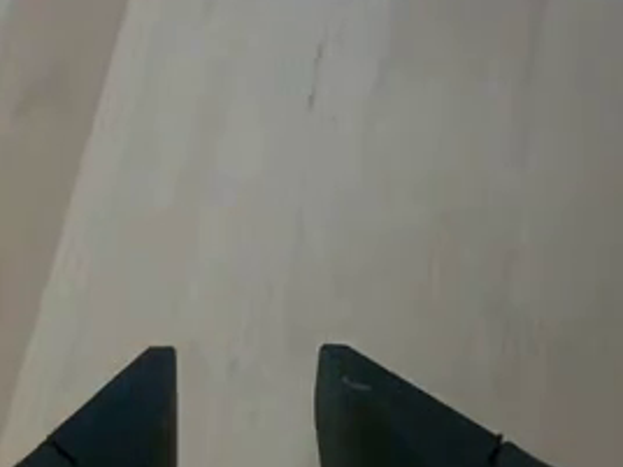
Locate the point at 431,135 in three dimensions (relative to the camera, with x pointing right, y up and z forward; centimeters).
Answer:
(3.6, 3.1, 25.1)

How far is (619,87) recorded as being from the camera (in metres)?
0.251

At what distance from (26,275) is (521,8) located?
0.187 meters

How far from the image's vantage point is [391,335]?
0.230 metres

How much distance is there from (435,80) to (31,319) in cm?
15.5

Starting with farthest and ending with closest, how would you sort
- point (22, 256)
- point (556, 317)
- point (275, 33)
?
point (275, 33) > point (22, 256) > point (556, 317)

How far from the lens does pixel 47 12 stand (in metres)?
0.284

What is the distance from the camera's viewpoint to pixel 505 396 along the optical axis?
8.73 inches

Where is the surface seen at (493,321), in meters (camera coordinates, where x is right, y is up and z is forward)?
(0.051, -0.026, 0.229)

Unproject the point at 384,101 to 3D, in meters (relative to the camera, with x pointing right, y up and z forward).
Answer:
(0.023, 0.043, 0.257)

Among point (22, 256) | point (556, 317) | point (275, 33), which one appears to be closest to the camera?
point (556, 317)

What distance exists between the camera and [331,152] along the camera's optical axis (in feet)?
0.828

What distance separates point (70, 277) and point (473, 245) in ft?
0.422

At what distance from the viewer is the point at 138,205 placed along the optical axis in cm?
25.2

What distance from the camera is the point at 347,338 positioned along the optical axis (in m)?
0.231

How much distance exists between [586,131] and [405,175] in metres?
0.055

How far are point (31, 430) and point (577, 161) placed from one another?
18.8 centimetres

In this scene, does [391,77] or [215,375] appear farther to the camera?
[391,77]

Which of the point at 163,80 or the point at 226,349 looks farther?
the point at 163,80

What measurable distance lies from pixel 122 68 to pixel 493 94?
12.8 centimetres

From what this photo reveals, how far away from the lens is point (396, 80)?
0.849 feet

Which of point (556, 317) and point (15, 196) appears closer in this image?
point (556, 317)

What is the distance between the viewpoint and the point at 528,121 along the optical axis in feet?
0.820
